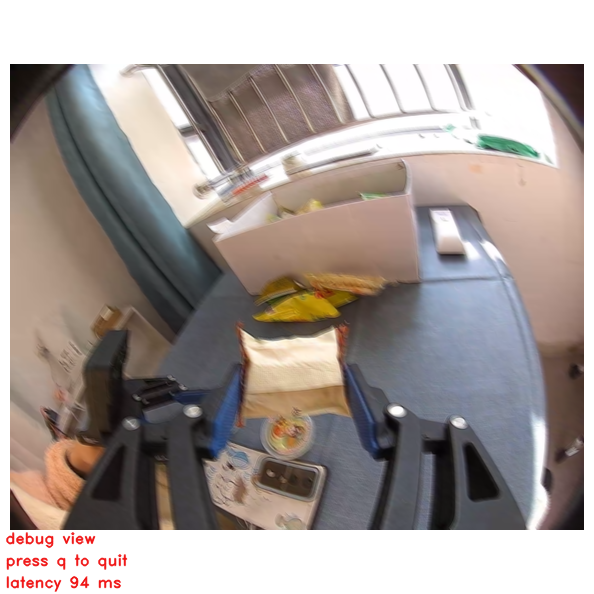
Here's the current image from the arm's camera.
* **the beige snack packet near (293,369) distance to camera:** 115 mm
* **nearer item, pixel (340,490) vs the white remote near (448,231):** pixel (340,490)
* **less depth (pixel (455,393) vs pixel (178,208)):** pixel (455,393)
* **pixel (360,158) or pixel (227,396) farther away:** pixel (360,158)
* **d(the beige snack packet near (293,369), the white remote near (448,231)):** 308 mm
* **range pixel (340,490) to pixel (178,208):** 949 mm
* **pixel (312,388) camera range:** 107 mm
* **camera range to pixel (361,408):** 81 mm
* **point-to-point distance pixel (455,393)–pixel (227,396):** 186 mm
